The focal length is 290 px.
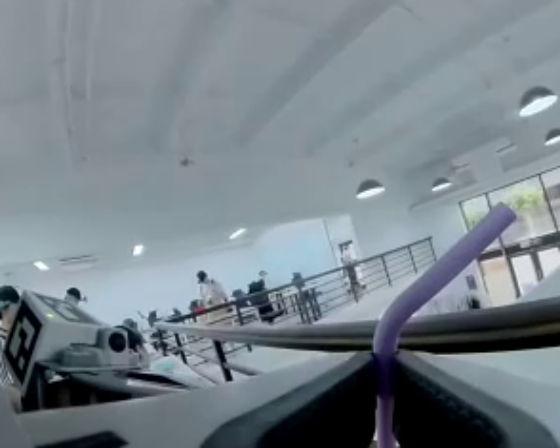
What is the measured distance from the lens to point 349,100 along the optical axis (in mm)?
4466

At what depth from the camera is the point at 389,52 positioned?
336.3 centimetres

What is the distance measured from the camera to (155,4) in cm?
230.8

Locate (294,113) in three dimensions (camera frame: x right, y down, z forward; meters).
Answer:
(0.173, -1.844, 4.703)

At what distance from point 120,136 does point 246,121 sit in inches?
75.82

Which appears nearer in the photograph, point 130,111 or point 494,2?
point 494,2

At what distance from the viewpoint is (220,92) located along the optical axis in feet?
12.686

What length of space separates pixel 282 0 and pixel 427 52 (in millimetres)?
2248

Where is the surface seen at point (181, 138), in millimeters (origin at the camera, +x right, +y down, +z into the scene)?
(-1634, -1353, 4746)

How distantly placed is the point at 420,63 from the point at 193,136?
3.782 metres

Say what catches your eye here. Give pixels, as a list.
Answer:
- straw [427,283]

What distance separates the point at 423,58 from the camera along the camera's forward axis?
11.344 feet

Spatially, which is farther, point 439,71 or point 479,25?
point 439,71

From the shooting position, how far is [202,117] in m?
4.342

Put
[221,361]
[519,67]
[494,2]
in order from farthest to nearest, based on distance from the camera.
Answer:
[519,67] > [494,2] > [221,361]

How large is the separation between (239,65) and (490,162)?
5190 mm

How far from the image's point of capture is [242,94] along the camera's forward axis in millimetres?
4014

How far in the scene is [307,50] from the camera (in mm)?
3296
